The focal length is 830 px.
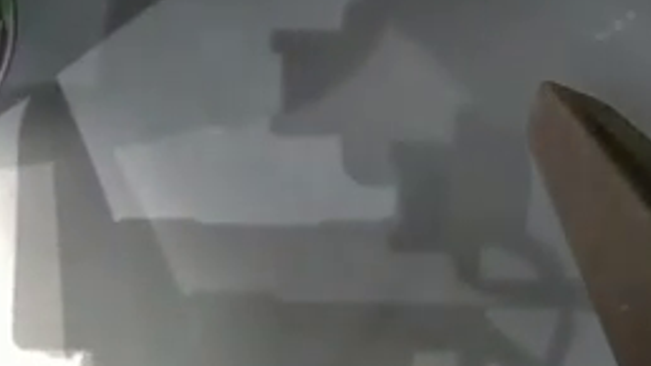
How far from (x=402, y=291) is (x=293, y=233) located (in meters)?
0.029

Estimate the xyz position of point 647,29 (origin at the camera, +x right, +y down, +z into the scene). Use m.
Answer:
(0.079, -0.040, 0.226)

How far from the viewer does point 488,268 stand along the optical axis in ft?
0.690

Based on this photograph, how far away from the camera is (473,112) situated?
214mm

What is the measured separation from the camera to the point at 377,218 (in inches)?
8.09

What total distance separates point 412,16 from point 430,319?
0.244 feet

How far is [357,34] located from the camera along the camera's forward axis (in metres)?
0.209

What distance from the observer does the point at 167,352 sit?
0.191 m

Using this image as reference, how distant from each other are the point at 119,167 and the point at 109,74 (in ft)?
0.076

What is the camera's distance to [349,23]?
8.24 inches

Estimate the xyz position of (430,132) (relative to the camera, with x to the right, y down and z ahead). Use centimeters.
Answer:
(2.4, -1.3, 21.1)

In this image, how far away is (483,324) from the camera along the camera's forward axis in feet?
0.685

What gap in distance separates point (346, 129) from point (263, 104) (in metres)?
0.021

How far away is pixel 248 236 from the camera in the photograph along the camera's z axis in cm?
19.8

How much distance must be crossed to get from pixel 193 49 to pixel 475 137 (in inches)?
2.86

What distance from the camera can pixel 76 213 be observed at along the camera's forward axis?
0.190 metres

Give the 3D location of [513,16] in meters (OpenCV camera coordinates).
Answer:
(0.046, -0.042, 0.219)

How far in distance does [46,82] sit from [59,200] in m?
0.029
